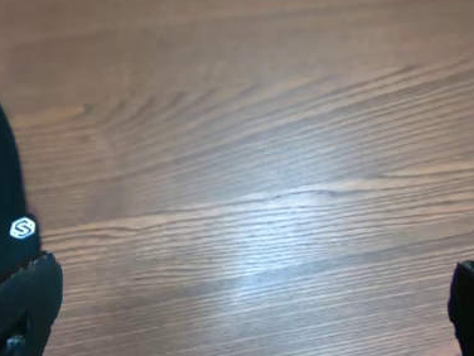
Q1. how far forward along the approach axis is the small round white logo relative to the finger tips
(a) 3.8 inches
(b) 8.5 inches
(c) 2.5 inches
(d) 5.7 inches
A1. (b) 8.5 inches

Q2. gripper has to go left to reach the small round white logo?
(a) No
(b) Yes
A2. (b) Yes

